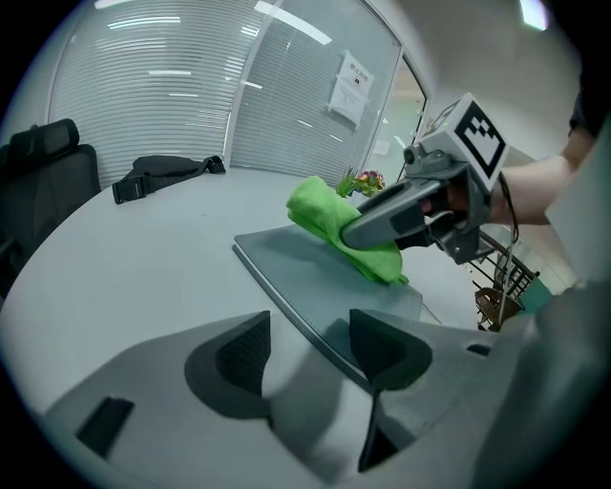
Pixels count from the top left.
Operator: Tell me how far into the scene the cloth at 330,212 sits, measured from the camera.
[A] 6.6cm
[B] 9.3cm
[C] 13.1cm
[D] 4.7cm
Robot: C
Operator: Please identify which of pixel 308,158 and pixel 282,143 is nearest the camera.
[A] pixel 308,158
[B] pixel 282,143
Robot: B
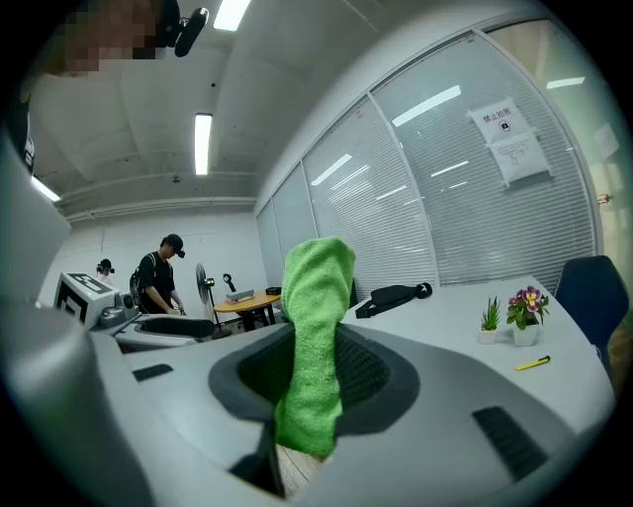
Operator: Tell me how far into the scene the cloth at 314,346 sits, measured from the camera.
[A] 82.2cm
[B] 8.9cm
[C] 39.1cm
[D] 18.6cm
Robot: B
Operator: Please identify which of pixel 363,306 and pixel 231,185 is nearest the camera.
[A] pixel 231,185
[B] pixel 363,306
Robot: B
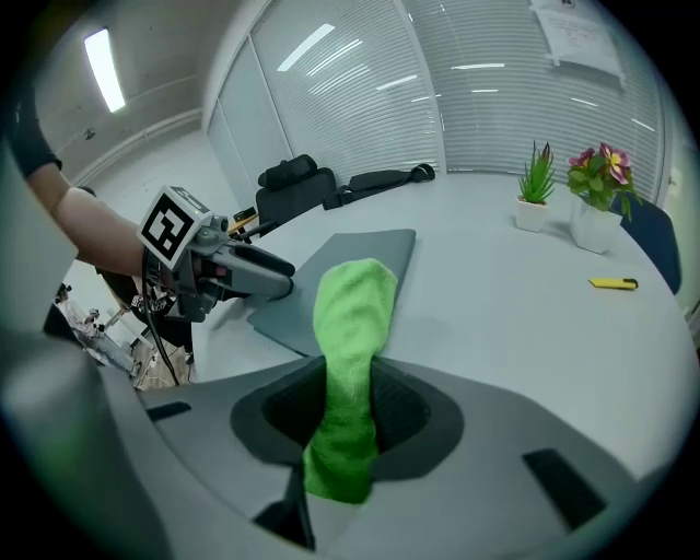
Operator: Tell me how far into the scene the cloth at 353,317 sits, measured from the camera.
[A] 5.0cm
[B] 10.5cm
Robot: B
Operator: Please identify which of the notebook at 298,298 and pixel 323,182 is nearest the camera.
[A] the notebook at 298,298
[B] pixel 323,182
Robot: A
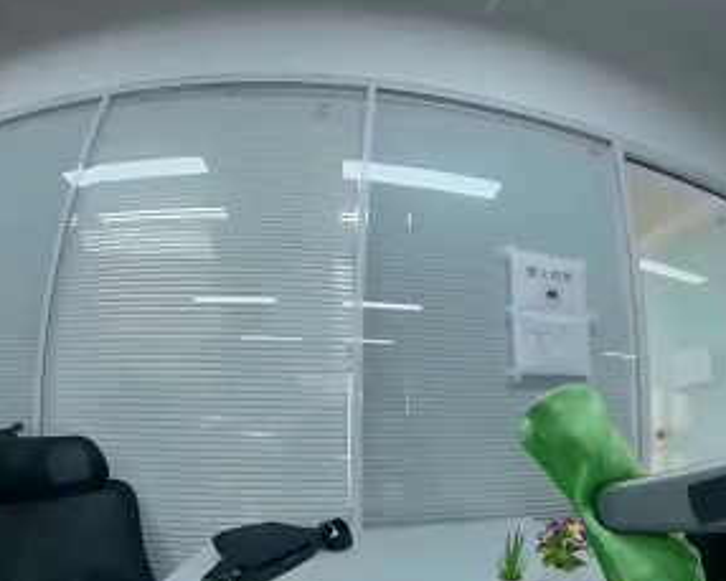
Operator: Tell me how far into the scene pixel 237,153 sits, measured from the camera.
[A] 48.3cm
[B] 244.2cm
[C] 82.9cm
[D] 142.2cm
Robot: D
